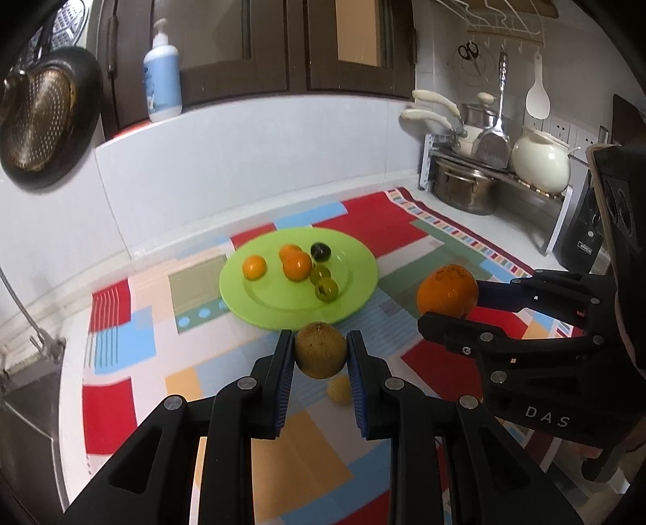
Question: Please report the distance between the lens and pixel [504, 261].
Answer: 36.8 cm

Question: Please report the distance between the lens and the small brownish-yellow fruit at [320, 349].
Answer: 10.3 cm

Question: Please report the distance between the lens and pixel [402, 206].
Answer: 52.9 cm

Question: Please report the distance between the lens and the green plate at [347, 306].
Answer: 28.4 cm

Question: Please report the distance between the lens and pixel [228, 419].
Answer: 5.7 cm

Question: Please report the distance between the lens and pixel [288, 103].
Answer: 35.4 cm

